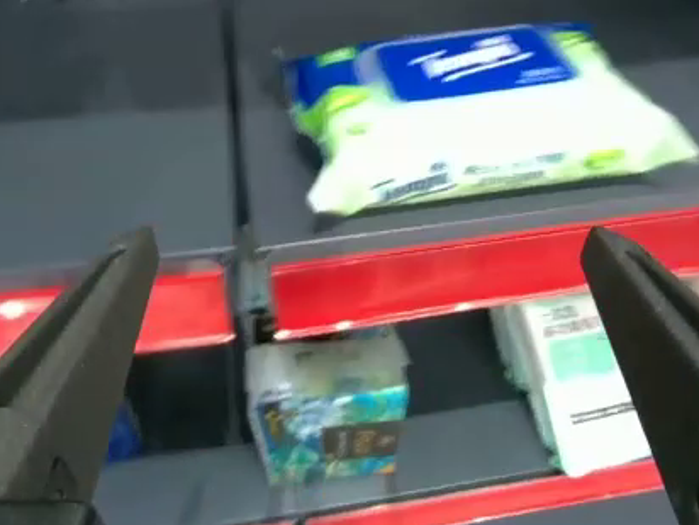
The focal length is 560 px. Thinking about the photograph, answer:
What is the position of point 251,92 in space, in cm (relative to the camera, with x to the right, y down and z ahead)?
(-6.5, -11.5, 37.5)

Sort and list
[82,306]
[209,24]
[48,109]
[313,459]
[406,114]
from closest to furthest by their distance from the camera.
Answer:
[82,306] < [406,114] < [48,109] < [209,24] < [313,459]

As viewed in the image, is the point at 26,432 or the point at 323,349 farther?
the point at 323,349

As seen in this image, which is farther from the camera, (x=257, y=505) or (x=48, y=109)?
(x=257, y=505)

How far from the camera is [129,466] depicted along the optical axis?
2.039ft

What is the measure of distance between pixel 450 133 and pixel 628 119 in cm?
9.3

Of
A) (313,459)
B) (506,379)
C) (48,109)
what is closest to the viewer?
(48,109)

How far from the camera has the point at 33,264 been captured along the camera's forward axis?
267 mm

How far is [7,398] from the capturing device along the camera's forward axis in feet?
0.261

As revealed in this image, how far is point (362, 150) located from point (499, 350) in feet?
1.673

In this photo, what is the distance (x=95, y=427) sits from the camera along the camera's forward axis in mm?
92

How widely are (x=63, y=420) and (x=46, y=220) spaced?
243 millimetres

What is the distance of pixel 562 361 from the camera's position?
2.063ft

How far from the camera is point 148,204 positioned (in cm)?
29.8

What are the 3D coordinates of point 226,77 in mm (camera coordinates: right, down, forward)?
(-85, -130, 389)

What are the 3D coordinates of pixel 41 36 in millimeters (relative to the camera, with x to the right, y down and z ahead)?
(-238, -175, 423)

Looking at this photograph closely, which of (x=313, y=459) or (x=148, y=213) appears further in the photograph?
(x=313, y=459)

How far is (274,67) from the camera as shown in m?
0.398

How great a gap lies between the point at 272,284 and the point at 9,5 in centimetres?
36.3

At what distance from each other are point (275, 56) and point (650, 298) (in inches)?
14.10

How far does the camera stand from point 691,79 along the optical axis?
387 millimetres

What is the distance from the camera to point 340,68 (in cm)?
31.0

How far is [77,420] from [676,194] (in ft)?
1.038
